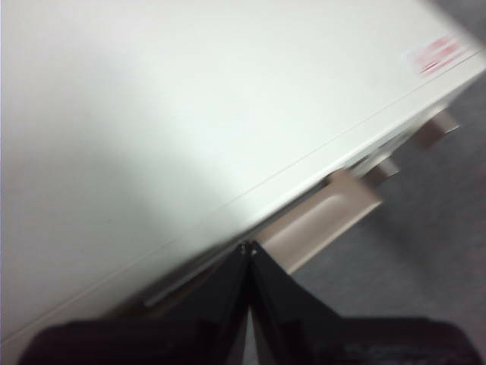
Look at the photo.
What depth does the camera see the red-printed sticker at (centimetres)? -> roughly 21.4 cm
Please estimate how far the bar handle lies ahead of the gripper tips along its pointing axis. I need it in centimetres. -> roughly 4.4 cm
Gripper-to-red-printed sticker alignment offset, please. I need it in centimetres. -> right 11.9 cm; up 7.0 cm
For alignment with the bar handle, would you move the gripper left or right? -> right
